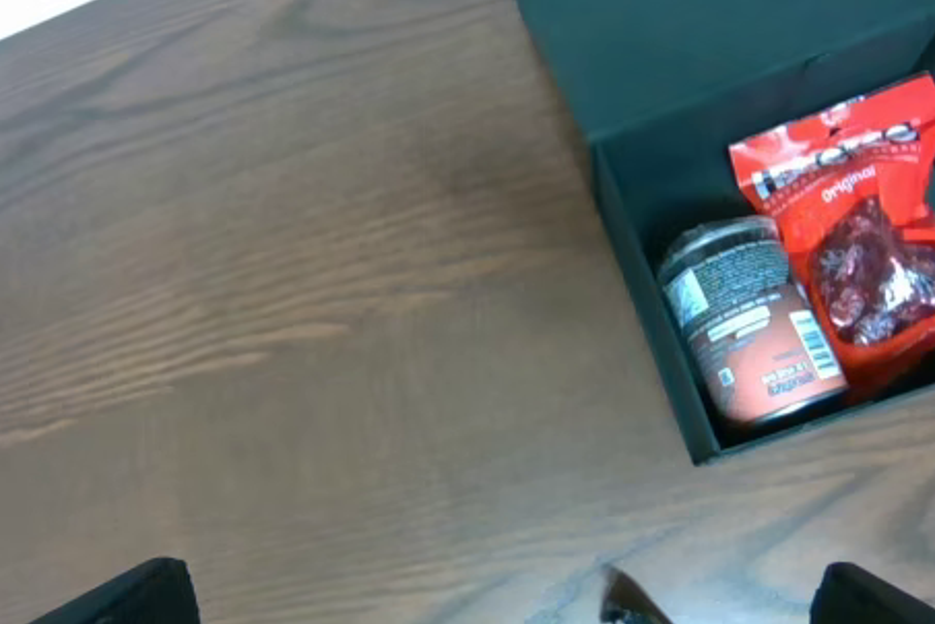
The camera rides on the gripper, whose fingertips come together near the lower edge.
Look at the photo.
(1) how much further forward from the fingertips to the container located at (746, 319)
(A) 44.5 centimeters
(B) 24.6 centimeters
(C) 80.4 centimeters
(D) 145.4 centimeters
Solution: B
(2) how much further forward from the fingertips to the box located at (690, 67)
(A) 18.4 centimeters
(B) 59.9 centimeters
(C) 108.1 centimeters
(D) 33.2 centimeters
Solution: D
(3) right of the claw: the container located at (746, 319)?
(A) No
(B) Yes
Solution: B
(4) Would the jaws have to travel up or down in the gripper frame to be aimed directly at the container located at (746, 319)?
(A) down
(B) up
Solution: A
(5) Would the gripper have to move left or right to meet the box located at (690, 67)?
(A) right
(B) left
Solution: A
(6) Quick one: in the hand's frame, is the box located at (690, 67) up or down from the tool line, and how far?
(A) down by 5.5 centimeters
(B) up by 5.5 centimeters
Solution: B
